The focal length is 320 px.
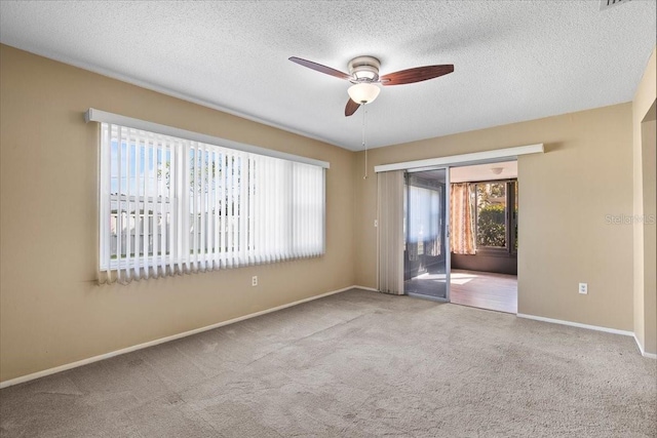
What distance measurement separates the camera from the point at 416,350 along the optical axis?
2.99 meters

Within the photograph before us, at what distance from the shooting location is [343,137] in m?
4.89

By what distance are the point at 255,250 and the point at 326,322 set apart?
1227 millimetres

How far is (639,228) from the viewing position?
309cm

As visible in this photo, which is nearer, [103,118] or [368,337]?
[103,118]

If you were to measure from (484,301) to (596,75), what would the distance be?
127 inches

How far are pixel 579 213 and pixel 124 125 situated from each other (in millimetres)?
4781

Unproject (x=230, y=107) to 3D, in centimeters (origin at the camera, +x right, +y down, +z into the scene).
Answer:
(-110, -126, 360)

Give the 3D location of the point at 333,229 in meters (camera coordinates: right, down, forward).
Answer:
(0.08, 0.17, 5.29)

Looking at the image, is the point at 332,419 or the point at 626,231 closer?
the point at 332,419

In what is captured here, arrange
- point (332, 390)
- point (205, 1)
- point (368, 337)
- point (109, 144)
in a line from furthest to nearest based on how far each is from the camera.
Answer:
1. point (368, 337)
2. point (109, 144)
3. point (332, 390)
4. point (205, 1)

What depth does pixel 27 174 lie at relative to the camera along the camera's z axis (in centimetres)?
242

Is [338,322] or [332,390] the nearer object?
[332,390]

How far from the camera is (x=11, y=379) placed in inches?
92.5

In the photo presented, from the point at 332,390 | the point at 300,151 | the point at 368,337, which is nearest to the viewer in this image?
the point at 332,390

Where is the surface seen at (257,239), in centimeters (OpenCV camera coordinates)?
(-88, 25, 397)

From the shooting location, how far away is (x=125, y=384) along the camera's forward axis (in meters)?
2.35

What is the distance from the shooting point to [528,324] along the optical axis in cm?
372

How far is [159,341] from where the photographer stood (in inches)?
123

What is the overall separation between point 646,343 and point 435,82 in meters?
2.99

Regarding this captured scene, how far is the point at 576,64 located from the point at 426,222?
283 centimetres

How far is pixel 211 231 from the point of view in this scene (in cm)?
350

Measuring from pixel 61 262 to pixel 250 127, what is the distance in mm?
2368
